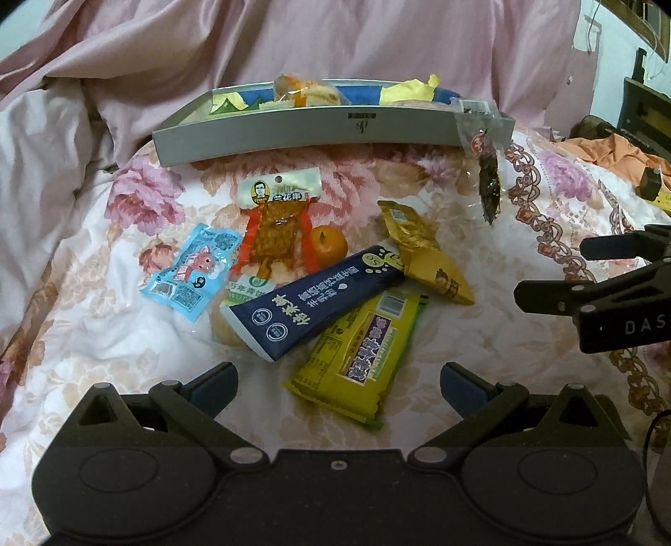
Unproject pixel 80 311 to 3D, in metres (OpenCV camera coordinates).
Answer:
(-0.230, 0.019, 0.207)

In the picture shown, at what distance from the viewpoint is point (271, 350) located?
159 mm

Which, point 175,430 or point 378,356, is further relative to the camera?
point 378,356

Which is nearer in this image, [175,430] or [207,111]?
[175,430]

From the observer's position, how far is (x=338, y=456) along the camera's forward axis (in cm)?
6.0

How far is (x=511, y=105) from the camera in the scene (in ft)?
1.808

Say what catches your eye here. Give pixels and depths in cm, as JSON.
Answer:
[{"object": "yellow bar", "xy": [360, 357], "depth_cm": 18.1}, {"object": "dark snack", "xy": [487, 168], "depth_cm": 24.9}, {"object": "gold pouch", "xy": [423, 252], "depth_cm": 22.7}, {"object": "grey tray", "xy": [319, 134], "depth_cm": 23.9}, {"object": "navy stick pack", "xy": [310, 306], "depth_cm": 18.3}, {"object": "red-orange packet", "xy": [276, 218], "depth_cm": 26.2}]

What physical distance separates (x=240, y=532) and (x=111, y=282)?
0.268 m

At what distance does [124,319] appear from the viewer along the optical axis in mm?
202

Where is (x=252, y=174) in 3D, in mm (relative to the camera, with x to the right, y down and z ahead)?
(-84, -112, 282)

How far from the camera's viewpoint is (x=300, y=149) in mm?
276

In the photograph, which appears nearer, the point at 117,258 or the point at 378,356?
the point at 378,356

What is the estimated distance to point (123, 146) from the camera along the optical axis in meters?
0.311

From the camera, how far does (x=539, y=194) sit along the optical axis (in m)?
0.307

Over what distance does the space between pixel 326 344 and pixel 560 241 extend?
11.29 inches

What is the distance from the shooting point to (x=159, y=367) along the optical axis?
174 mm

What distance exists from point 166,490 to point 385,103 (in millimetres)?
508

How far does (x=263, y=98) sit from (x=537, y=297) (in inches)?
17.47
